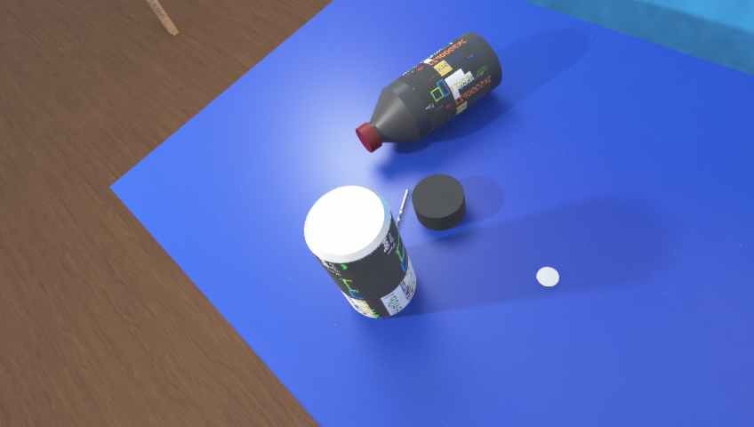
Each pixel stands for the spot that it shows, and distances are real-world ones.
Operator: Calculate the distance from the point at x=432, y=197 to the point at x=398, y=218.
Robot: ~4 centimetres
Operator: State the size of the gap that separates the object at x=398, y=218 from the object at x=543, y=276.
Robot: ~14 centimetres
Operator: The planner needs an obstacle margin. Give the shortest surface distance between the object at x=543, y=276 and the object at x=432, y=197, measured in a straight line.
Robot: ~9 centimetres
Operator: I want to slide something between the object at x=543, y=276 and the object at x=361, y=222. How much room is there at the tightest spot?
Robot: ~11 centimetres
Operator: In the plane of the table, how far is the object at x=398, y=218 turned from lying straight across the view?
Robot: ~73 degrees
